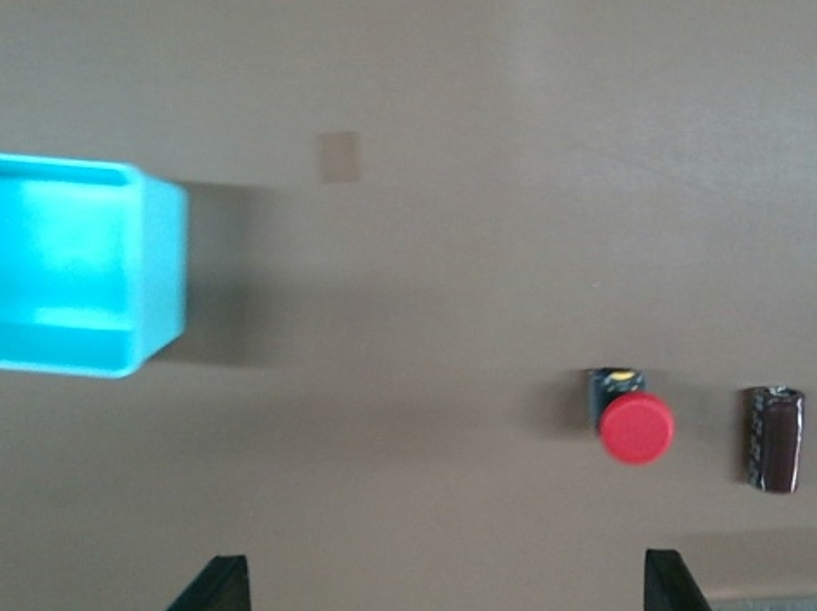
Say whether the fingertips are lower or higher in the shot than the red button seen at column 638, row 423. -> lower
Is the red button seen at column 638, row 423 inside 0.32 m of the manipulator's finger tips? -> yes
